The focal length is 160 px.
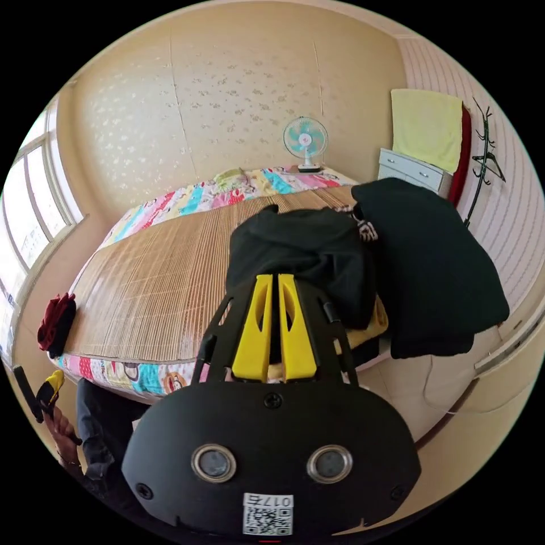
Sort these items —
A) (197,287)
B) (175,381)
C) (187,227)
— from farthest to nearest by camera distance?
(187,227) > (197,287) > (175,381)

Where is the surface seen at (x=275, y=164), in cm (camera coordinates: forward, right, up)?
(156.6, 3.7, 129.3)

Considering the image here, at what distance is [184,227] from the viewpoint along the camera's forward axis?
2.917 feet

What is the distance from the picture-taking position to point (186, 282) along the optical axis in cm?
57.1

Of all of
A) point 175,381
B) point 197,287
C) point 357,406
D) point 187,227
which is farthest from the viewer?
point 187,227

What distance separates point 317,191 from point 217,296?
981 millimetres

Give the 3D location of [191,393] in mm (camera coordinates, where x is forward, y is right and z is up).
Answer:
(44, -29, -42)

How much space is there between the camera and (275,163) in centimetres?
155.0

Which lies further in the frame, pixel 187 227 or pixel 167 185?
pixel 167 185

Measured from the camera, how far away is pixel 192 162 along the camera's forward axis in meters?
1.389

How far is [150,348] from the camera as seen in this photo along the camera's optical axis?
1.297 ft

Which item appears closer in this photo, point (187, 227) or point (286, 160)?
point (187, 227)

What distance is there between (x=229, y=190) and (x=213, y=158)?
633 mm

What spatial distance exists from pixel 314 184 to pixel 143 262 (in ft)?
4.231

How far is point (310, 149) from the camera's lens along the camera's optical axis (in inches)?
47.13

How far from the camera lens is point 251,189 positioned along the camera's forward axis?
1194 mm

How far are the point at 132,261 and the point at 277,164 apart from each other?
171.8 cm

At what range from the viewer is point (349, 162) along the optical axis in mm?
1531

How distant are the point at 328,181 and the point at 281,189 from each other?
40.3 centimetres

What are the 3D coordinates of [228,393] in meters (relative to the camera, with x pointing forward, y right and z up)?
(0.046, -0.015, -0.040)

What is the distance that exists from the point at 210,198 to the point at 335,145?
5.044 ft

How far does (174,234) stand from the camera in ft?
2.791

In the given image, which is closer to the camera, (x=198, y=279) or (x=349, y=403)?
(x=349, y=403)
